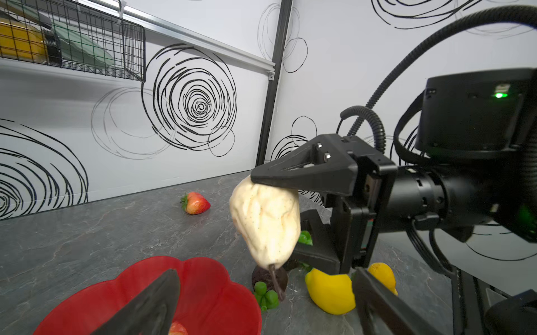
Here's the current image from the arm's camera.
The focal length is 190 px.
Query: When the red scalloped fruit bowl at (217, 305) is the comparison point, does the strawberry at (194, 203) sit closer to the camera or farther from it?
Result: Farther.
Query: is the red scalloped fruit bowl at (217, 305) down or up from the strawberry at (194, 203) in the frame
Result: Down.
Query: I need to know whether the strawberry at (194, 203) is narrow enough for fingers that open to 15 cm. Is it? (yes/no)
Result: Yes.
